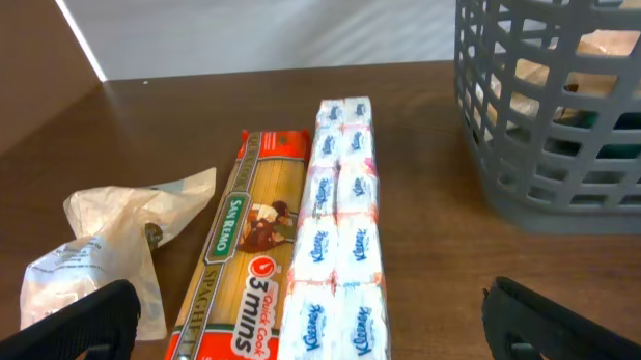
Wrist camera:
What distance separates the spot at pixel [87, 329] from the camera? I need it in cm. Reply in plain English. About 7.5 cm.
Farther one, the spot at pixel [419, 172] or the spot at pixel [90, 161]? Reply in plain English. the spot at pixel [90, 161]
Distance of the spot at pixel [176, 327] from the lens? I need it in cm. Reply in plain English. Its depth is about 22.3 cm.
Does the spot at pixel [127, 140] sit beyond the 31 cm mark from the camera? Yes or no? Yes
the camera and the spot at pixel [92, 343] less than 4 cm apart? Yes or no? No
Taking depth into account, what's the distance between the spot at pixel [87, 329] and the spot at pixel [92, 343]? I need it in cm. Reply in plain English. It comes to 0.5 cm.
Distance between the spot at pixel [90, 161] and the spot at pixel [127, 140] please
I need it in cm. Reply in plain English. About 5.5 cm apart.
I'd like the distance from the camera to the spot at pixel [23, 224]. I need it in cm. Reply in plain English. Around 36.9 cm.
